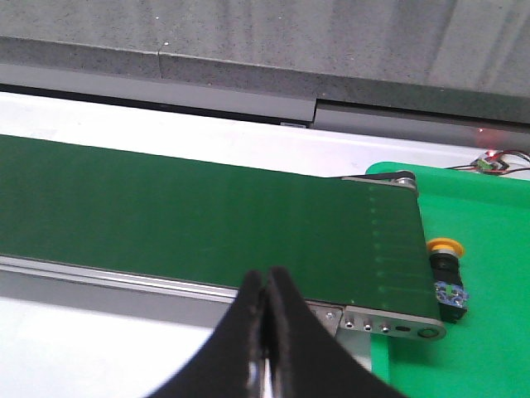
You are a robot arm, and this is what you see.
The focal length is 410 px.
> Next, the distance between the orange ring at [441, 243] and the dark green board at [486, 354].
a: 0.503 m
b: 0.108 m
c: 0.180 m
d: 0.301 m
b
